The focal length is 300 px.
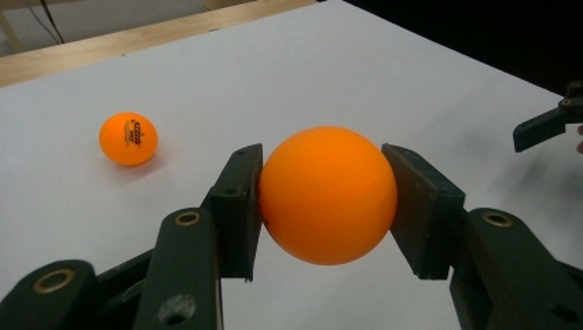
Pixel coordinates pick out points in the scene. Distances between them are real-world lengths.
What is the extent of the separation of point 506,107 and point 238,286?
0.371m

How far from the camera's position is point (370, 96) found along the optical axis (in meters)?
0.343

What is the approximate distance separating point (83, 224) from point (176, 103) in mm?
140

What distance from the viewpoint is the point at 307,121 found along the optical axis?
0.979ft

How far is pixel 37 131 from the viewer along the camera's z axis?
249 millimetres

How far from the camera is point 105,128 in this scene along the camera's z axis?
214mm

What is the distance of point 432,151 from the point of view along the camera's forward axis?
0.292 metres

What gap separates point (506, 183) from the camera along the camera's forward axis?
275 mm

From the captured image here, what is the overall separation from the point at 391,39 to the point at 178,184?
388mm

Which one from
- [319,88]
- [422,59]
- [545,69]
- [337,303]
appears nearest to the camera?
[337,303]

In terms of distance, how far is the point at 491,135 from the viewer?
0.319m

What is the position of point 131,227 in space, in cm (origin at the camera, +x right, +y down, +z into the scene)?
(-10.9, 4.2, 20.1)

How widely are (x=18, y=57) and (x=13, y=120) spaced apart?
0.156m

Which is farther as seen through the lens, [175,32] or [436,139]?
[175,32]

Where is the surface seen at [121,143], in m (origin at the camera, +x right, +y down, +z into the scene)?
(-0.120, -0.015, 0.210)

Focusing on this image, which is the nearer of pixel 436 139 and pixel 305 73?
pixel 436 139

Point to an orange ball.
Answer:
(329, 194)

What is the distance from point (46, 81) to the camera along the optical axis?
294 mm
